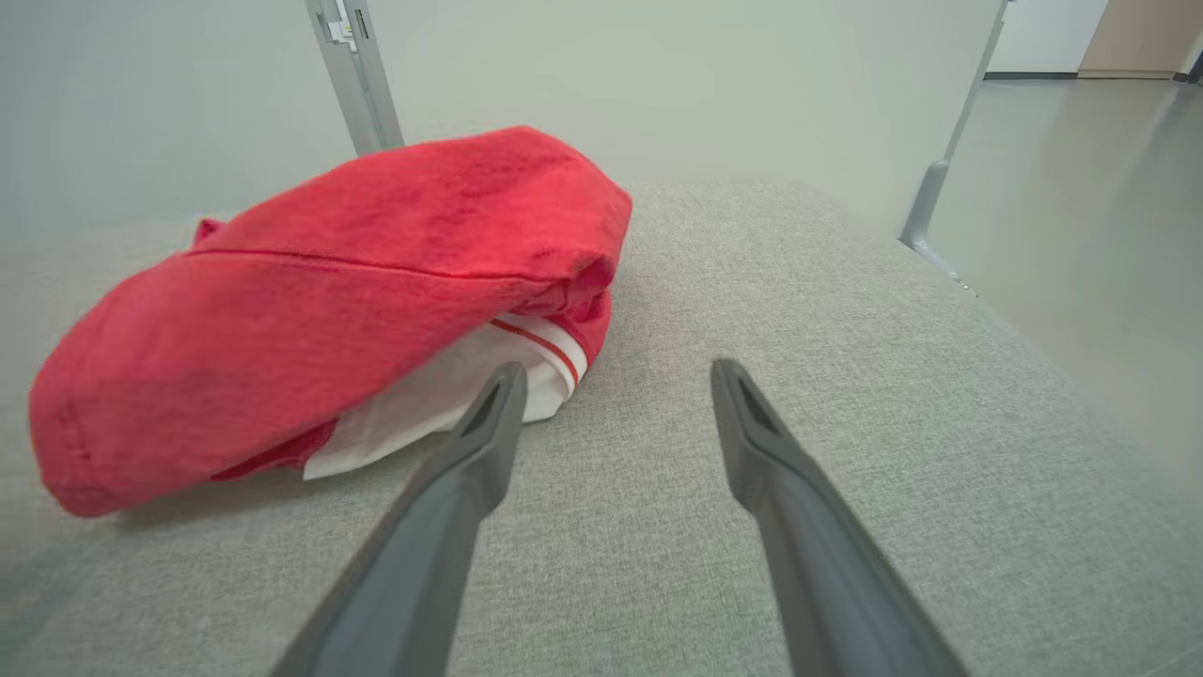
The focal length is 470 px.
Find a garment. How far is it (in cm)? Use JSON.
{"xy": [330, 310], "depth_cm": 15.4}
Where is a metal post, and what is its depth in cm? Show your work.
Pixel: (351, 75)
Edges: (330, 79), (382, 65)
Size in pixels = √((382 − 330)² + (79 − 65)²) = 54 px
True size ≈ 7.7 cm
Depth = focal length × true size / size in pixels = 470 × 7.7 / 54 = 67.0 cm
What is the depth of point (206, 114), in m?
0.65
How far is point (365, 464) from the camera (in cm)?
18.8
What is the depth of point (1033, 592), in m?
0.17
